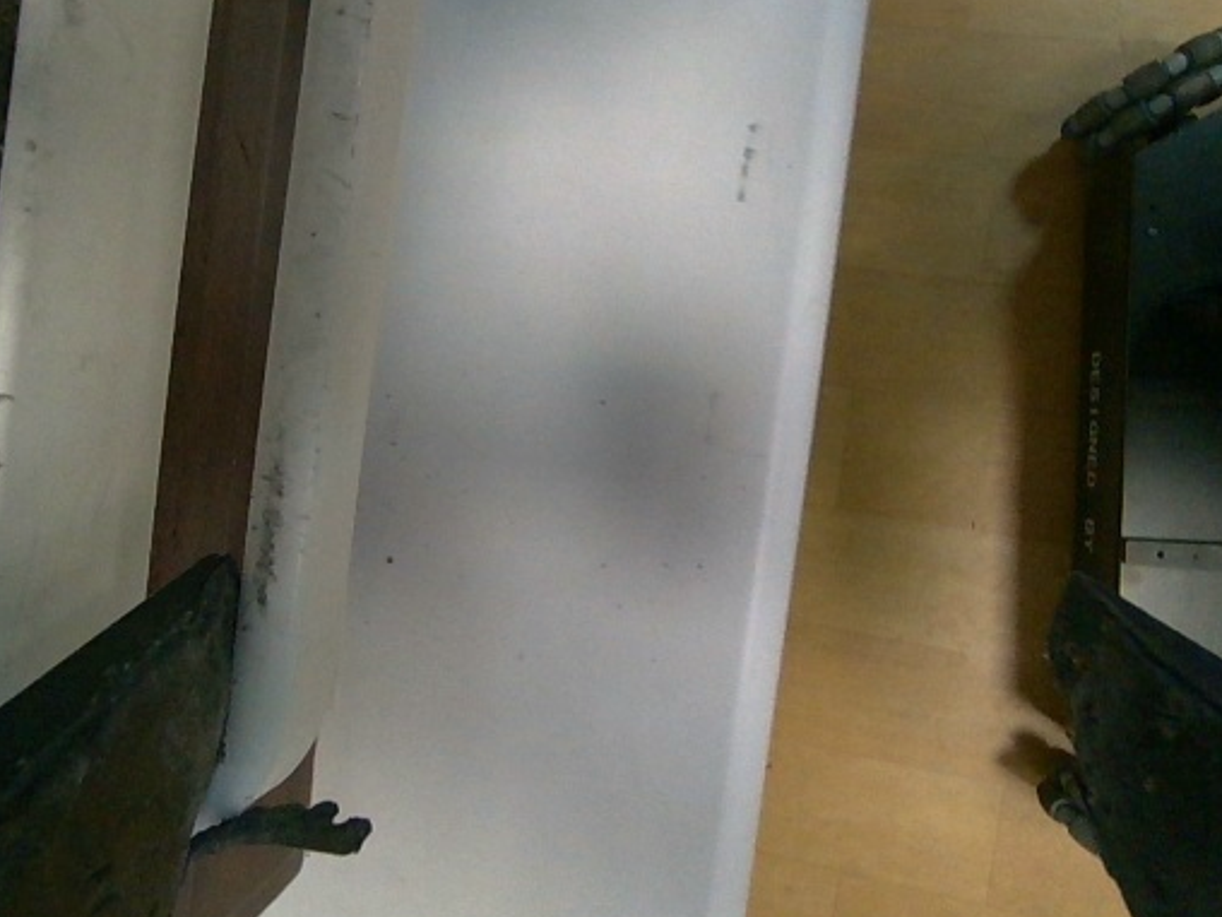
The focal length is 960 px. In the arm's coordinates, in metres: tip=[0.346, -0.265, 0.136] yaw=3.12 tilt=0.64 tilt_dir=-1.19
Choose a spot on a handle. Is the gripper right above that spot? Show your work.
Handle: pixel (85, 311)
Spot straight below the gripper: (751, 527)
Gap right in the picture ≈ -0.057 m
Gap up in the picture ≈ 0.029 m
Picture right, in the arm's axes = (cos(yaw), sin(yaw)) = (cos(3.12), sin(3.12)) = (-1.000, 0.022)
Picture up, in the arm's axes = (-sin(yaw), cos(yaw)) = (-0.022, -1.000)
Move = gap right · picture right + gap up · picture up = -0.057 · (-1.000, 0.022) + 0.029 · (-0.022, -1.000) = (0.056, -0.030) m
Target = tip + move = (0.346, -0.265) + (0.056, -0.030) = (0.402, -0.295) m
Length of the move = √(0.056² + (-0.030)²) = 0.064 m
Lined up (within 0.02 m)? 0.064 ≥ 0.02, so no
